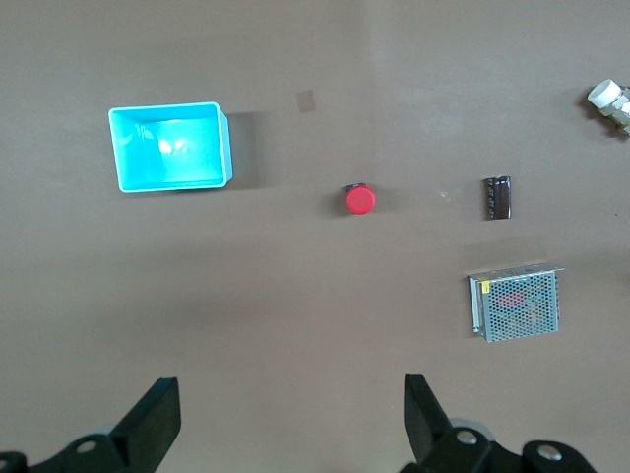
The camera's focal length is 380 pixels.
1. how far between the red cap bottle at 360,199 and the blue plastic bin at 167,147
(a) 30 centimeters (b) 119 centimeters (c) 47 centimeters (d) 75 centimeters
(a)
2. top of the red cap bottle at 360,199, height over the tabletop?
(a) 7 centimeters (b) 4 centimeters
(a)
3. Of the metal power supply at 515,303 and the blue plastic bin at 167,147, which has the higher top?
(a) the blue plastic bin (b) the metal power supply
(a)
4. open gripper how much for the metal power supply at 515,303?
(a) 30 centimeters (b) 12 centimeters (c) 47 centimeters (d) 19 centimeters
(b)
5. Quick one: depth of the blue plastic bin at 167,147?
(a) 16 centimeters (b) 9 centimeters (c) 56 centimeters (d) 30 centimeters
(c)
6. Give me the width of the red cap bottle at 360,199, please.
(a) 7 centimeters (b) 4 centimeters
(b)
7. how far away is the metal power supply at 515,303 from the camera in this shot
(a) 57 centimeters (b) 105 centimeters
(a)
